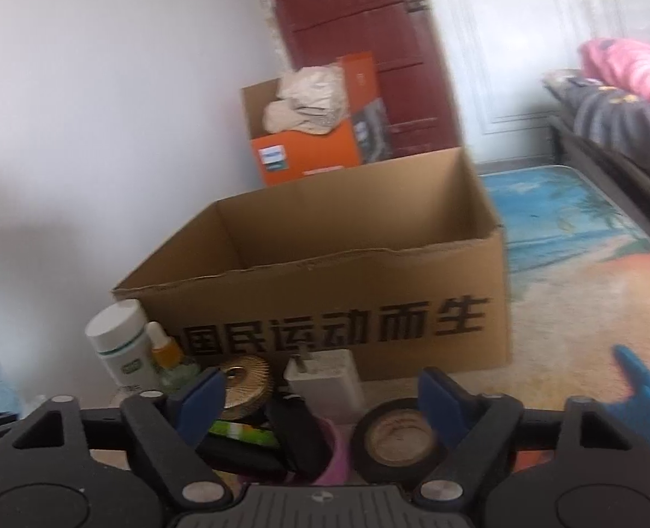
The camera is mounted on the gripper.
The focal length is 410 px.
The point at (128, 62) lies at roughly 103 centimetres from the camera.
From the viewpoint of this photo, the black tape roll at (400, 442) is 23 centimetres away.
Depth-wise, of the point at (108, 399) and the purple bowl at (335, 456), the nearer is the purple bowl at (335, 456).
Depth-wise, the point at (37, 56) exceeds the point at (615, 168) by 12 centimetres.
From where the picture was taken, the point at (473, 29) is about 165 centimetres away.
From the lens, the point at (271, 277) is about 26 centimetres away.
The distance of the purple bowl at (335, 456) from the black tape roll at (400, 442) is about 4 centimetres.
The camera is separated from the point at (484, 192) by 27 centimetres.
